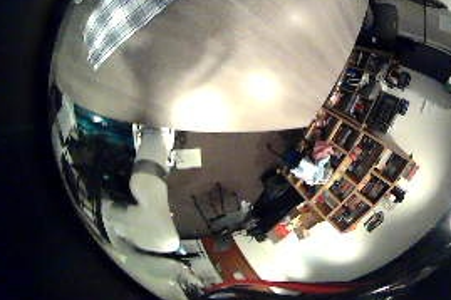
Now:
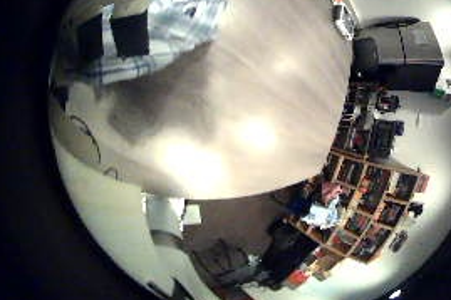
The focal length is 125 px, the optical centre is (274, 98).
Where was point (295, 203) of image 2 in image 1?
[289, 156]
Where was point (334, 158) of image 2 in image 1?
[333, 119]
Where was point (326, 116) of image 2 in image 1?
[324, 70]
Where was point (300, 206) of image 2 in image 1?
[292, 159]
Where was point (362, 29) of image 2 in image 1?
out of view
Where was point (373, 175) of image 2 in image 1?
[366, 145]
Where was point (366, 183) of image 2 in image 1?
[358, 151]
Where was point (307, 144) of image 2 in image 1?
[297, 94]
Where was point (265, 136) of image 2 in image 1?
[250, 76]
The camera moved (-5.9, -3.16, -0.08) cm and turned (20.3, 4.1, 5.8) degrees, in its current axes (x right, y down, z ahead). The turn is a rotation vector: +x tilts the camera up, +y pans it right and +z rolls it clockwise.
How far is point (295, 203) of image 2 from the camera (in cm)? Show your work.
Match in image 1: (289, 156)
Lens distortion: too large to triangulate
Depth ≈ 151.5 cm
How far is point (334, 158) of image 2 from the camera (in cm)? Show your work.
Match in image 1: (333, 119)
Lens distortion: too large to triangulate
Depth ≈ 192.5 cm
